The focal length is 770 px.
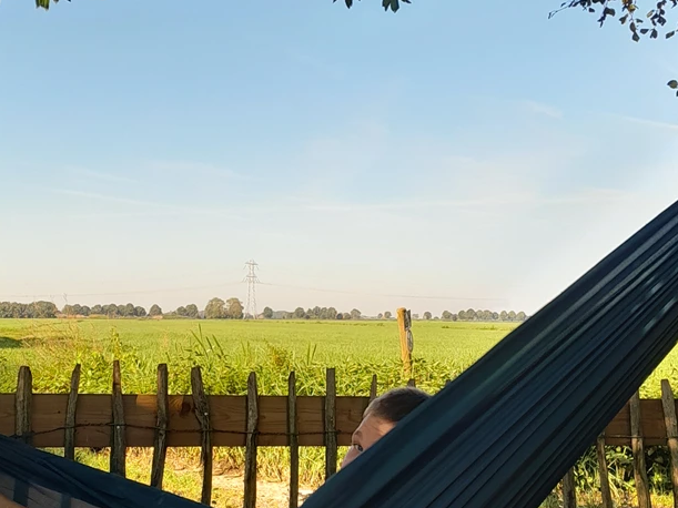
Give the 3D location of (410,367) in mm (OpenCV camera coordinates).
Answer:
(809, 1306, 8731)

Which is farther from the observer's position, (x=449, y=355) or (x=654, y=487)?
(x=449, y=355)

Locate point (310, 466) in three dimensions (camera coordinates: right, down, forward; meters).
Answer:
(-0.24, 1.75, 6.22)

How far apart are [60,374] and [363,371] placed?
14.2 feet

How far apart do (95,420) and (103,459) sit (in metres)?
5.60

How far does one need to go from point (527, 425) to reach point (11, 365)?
1717 cm

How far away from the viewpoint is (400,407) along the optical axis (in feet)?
6.54

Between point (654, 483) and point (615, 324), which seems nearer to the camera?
point (615, 324)

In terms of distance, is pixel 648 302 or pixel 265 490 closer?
pixel 648 302

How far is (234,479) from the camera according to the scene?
615 centimetres

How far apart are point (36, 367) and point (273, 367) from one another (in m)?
4.64

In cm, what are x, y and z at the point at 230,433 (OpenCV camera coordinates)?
(-33, 54, 226)

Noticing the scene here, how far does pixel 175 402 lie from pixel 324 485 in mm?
987

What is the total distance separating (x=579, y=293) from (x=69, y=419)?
4.95 feet

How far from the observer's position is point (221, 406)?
2.28m

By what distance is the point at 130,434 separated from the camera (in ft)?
7.37

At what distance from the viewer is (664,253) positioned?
1600 millimetres

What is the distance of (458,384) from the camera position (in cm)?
144

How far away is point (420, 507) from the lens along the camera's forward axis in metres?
1.37

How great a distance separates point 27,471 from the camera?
204cm

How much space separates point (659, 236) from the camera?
1.62 metres

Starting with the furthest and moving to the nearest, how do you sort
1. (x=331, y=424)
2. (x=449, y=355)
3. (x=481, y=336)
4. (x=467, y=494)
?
(x=481, y=336)
(x=449, y=355)
(x=331, y=424)
(x=467, y=494)

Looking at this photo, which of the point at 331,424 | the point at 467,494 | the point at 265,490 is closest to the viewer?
the point at 467,494
